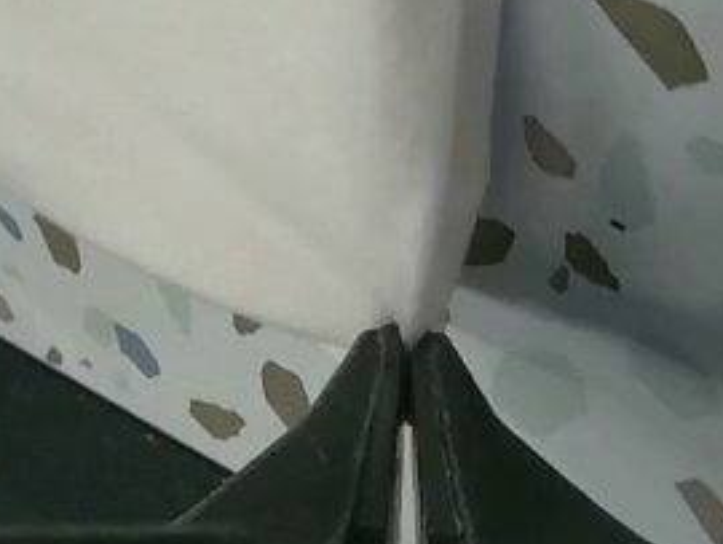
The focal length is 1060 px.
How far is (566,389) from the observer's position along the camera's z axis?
167 millimetres

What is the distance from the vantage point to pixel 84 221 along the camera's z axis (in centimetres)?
21.6

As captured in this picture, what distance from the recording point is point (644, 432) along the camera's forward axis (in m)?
0.16

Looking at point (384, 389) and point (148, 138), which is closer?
point (384, 389)

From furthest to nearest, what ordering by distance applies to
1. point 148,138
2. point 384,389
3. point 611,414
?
point 148,138 → point 611,414 → point 384,389

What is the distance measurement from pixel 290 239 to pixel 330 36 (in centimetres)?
4.1

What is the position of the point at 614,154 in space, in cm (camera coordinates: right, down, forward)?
(3.4, -1.6, 13.7)

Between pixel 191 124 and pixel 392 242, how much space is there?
0.147 feet

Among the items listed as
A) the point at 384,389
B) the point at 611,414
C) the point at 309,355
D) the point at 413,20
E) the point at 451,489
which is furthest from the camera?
the point at 309,355

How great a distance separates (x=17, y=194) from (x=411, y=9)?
0.13 metres

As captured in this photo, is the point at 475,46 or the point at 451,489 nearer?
the point at 451,489

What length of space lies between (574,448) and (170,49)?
3.66 inches

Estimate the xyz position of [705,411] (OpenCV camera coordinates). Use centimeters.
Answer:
(5.0, 2.0, 15.1)

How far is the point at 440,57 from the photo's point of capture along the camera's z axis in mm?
136

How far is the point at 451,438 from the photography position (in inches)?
3.86

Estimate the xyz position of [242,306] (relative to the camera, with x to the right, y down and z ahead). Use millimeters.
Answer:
(-21, 6, 193)

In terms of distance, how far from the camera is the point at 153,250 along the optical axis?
0.20m

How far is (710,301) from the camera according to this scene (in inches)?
5.50

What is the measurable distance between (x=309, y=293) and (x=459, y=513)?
0.329 feet

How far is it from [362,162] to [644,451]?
63mm

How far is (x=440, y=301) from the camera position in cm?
15.0

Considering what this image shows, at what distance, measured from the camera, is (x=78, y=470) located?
0.30m

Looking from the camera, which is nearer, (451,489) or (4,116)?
(451,489)
